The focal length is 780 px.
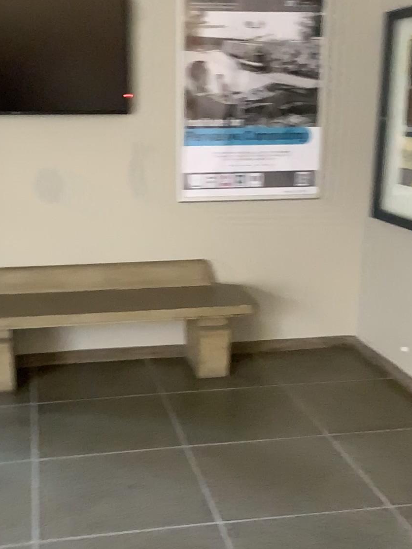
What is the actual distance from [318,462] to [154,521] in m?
0.85

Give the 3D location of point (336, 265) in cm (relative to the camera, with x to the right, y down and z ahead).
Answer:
(83, -5, 498)

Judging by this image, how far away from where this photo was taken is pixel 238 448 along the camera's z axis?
3.55 m

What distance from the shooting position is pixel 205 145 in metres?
4.63

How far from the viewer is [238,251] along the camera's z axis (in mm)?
4827

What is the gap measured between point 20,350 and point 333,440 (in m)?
1.95

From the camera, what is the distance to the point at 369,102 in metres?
4.75

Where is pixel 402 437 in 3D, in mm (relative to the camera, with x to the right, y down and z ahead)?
(926, 768, 3671)

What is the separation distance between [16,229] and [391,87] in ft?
7.39

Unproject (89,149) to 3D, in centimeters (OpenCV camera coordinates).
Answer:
(-67, -72, 449)

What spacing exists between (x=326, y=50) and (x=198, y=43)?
76cm

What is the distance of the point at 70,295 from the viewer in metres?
4.24

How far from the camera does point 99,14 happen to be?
430cm

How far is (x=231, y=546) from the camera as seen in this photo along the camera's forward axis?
2.74 m

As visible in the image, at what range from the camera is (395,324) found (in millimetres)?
4401

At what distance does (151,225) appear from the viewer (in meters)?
4.66

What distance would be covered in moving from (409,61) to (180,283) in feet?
5.65
